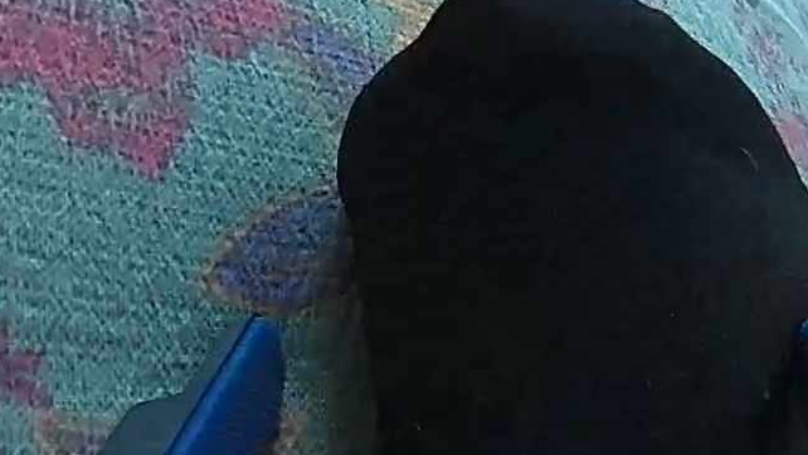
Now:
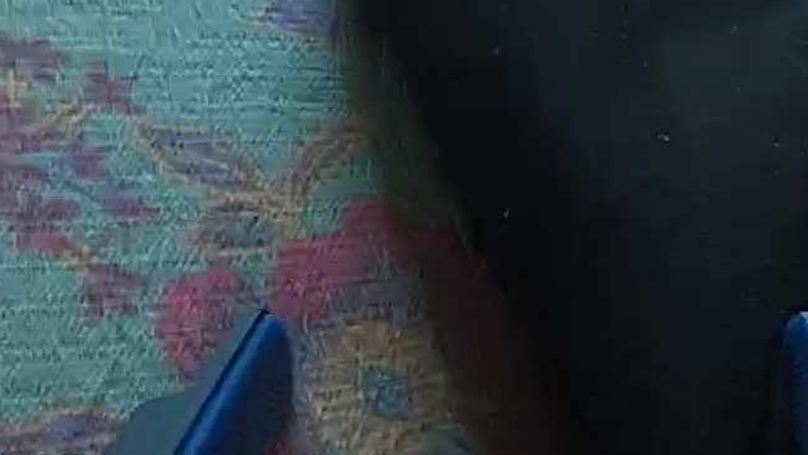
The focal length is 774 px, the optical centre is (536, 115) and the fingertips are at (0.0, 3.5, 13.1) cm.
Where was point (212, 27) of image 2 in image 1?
[145, 286]
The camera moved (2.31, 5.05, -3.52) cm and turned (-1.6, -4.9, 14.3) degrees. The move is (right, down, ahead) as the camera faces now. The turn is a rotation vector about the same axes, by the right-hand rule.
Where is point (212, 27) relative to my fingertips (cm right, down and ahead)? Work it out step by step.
Same point in image 1: (145, 286)
Lens distortion: too large to triangulate
Depth ≈ 14.0 cm
Right of the camera ≈ -6.3 cm
Down from the camera ≈ -1.7 cm
Offset = (right, down, depth) - fingertips = (-6.3, -1.7, 14.0) - (0.0, 3.5, 13.1) = (-6.3, -5.2, 0.9) cm
Between the fingers? no
